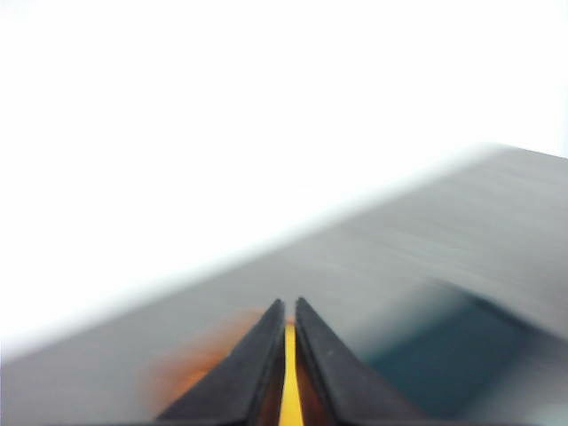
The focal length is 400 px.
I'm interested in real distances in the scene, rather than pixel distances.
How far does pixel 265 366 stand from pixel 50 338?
0.739 metres

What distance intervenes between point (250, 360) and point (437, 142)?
1.044 m

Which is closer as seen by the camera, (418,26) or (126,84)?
(126,84)

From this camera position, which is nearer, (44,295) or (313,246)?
(44,295)

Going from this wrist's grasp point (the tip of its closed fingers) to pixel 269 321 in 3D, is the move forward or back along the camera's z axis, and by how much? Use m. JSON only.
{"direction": "back", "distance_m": 0.018}

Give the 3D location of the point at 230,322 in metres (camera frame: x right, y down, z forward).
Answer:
(-0.100, 0.181, 0.667)

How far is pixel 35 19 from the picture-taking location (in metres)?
0.541

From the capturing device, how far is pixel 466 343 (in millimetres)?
557

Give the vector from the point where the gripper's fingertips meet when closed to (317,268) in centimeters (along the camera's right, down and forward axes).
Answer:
(5.0, 7.5, 64.2)

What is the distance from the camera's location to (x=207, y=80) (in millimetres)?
688

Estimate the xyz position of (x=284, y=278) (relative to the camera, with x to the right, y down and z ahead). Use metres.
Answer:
(-0.012, 0.122, 0.755)

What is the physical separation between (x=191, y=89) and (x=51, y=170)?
25.0 cm

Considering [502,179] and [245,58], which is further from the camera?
[502,179]

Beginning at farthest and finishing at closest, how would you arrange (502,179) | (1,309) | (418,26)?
(502,179) > (418,26) > (1,309)

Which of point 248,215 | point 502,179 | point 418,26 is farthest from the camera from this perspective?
point 502,179

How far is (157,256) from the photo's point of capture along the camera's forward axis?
0.737 meters

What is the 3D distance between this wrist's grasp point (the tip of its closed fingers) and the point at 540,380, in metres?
0.508

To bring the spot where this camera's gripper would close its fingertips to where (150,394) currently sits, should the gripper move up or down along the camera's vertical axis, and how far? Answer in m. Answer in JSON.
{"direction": "down", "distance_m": 0.219}

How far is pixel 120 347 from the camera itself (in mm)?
650

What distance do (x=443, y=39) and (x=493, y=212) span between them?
16.06 inches

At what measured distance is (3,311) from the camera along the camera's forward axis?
62.7cm

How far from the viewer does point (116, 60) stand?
1.993ft

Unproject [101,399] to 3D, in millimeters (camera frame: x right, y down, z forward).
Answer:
(-262, 258, 561)

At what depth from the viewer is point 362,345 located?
1.910 feet

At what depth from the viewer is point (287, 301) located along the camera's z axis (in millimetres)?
692

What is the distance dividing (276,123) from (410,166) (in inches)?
15.82

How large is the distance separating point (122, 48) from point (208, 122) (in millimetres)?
173
